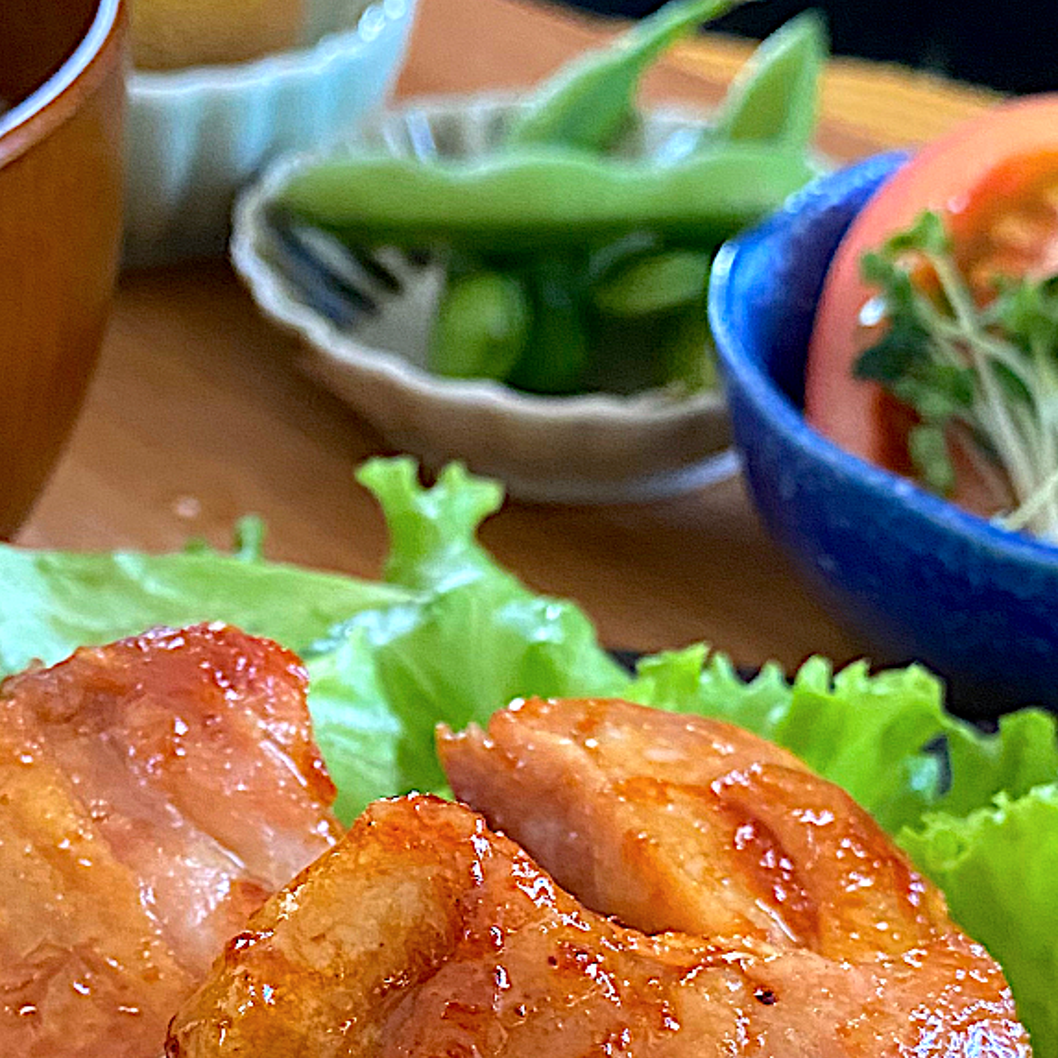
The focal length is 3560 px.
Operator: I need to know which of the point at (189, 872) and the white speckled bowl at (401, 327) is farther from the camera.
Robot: The white speckled bowl at (401, 327).
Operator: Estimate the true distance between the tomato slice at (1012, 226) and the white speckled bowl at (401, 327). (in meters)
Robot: 0.078 m.
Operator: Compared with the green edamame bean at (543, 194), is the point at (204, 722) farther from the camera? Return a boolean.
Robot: False
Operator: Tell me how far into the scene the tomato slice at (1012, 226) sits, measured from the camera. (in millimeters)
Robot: 410 mm.
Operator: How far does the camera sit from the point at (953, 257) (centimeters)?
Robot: 40.3 cm.
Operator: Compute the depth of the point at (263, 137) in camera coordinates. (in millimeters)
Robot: 450 mm.
